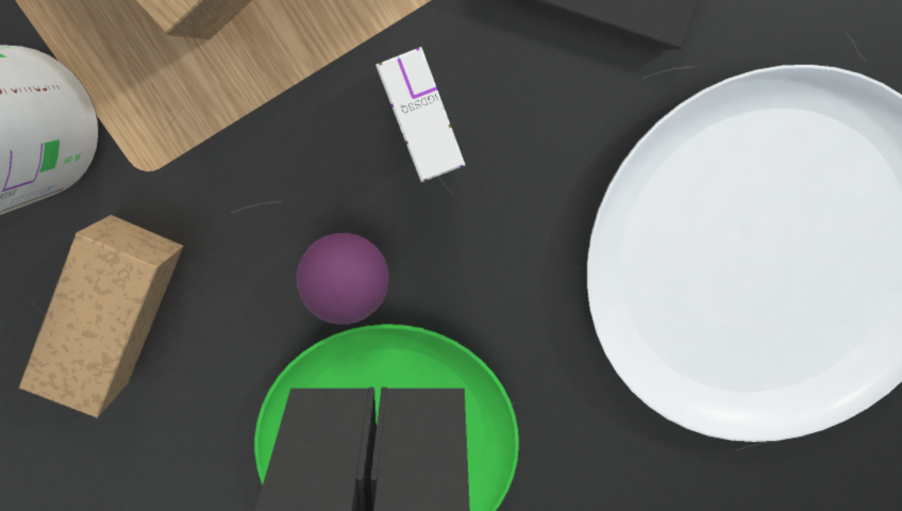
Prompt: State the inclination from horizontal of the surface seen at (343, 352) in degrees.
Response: about 23 deg

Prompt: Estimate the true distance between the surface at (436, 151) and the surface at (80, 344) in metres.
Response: about 0.209m

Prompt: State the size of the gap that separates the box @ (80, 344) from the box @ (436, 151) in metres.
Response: about 0.133m

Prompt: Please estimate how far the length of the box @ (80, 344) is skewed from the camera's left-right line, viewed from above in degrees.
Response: about 65 deg

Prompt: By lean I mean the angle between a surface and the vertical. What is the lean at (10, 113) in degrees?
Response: about 0 deg

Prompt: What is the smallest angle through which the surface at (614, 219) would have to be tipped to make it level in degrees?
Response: about 26 deg

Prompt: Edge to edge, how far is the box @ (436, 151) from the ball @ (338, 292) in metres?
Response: about 0.051m

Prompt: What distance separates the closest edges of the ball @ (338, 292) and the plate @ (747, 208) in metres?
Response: about 0.102m

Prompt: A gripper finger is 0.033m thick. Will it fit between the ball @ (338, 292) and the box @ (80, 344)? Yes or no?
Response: yes

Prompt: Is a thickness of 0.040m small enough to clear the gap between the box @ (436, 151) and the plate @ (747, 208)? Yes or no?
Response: yes

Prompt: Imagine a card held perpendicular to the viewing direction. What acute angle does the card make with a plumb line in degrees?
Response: about 75 deg

